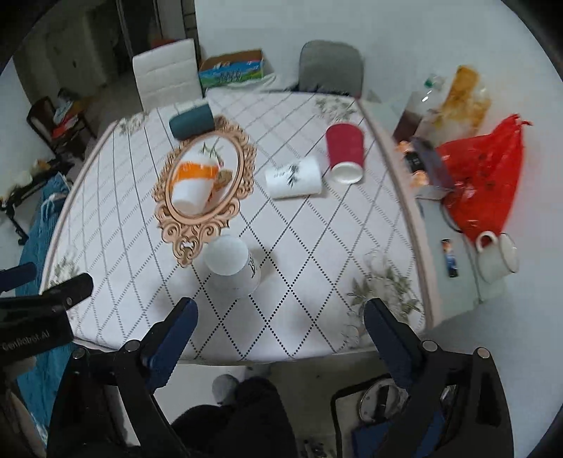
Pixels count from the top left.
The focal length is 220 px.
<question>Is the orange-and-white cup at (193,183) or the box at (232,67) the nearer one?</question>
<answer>orange-and-white cup</answer>
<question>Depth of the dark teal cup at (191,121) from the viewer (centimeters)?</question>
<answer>41.1</answer>
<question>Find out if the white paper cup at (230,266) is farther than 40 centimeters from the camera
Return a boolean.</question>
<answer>false</answer>
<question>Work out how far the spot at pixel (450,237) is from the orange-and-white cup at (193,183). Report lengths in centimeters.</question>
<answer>52.6</answer>
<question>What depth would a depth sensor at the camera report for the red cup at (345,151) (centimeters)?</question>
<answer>36.4</answer>
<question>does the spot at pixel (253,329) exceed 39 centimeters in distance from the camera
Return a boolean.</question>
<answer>false</answer>
